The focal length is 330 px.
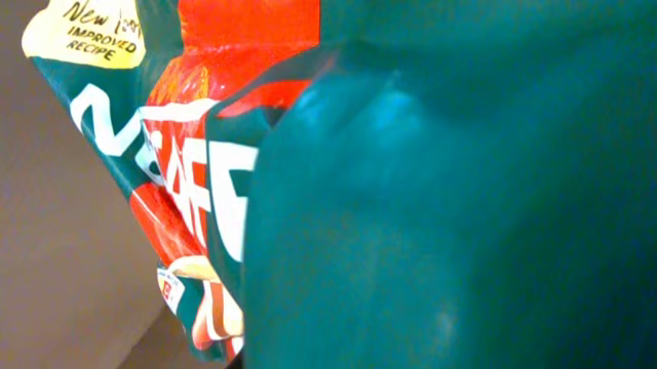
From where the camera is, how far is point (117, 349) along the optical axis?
0.698m

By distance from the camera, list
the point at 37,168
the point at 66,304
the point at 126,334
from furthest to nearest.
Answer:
the point at 126,334 → the point at 66,304 → the point at 37,168

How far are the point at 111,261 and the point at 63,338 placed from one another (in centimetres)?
15.0

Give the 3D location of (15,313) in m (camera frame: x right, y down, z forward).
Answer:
(-0.491, 0.200, 0.517)

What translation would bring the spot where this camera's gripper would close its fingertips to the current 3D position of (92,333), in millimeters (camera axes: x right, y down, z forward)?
(-462, 256, 548)

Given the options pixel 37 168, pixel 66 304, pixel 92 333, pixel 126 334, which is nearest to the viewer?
pixel 37 168

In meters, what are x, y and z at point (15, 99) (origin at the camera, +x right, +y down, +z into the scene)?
(-0.472, -0.129, 0.496)

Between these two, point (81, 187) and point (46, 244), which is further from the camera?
point (81, 187)

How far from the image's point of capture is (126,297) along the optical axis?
71.9 cm

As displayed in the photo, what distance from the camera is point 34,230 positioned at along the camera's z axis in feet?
1.766

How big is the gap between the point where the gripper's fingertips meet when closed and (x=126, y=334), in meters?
0.821

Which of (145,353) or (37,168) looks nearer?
(37,168)

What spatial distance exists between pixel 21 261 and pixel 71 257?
0.081 m

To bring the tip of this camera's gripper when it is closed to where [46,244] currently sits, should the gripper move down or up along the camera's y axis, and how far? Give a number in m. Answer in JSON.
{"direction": "down", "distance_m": 0.066}

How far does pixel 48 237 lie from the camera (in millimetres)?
560

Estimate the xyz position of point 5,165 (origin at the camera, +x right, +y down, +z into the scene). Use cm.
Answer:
(-48.8, -3.0, 49.6)

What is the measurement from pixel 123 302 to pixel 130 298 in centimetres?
2.1

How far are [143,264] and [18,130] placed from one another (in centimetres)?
37.2

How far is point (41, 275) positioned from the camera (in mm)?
550

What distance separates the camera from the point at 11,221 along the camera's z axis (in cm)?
50.8

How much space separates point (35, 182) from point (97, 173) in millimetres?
112

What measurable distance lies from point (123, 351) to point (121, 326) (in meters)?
0.056

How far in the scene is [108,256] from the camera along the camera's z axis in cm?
67.2

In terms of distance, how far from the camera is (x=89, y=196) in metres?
0.632

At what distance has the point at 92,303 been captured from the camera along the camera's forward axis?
642mm

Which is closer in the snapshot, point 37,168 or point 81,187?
point 37,168
